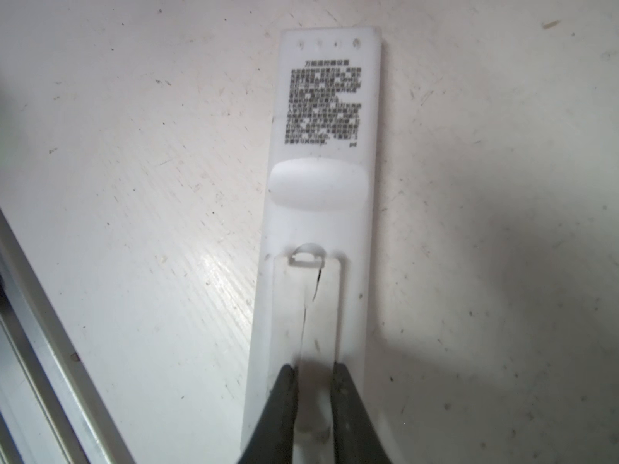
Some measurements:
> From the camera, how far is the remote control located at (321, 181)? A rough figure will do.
110 millimetres
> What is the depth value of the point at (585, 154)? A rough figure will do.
115 millimetres
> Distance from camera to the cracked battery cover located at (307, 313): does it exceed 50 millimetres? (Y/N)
Y
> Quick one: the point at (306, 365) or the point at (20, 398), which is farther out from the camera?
The point at (20, 398)
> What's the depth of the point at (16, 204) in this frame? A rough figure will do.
151 millimetres
